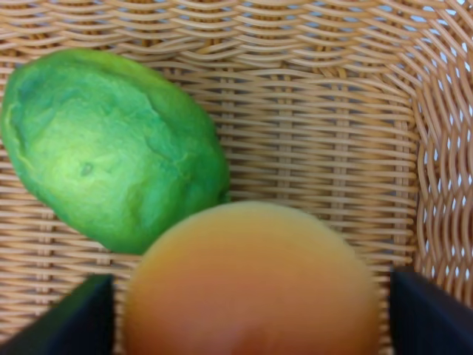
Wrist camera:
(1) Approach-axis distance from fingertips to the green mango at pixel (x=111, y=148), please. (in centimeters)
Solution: Still 2.6 centimeters.
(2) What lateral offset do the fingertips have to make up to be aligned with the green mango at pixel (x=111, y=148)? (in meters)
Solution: Something like 0.041 meters to the left.
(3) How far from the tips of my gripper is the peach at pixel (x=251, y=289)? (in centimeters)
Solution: 3.2 centimeters away.
